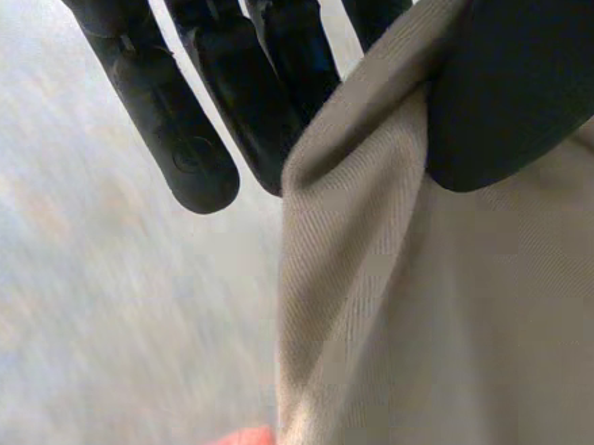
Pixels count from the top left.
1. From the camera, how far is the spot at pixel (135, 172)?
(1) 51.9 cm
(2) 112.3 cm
(1)
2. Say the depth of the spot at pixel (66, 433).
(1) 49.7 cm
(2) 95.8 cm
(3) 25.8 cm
(1)
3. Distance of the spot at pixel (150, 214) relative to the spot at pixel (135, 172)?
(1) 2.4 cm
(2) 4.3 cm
(2)
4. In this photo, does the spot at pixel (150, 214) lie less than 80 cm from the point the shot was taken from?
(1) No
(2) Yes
(2)
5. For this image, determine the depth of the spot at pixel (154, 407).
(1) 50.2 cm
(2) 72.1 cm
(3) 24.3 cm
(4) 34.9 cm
(1)
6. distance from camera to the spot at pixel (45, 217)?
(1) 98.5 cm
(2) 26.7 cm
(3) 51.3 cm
(3)
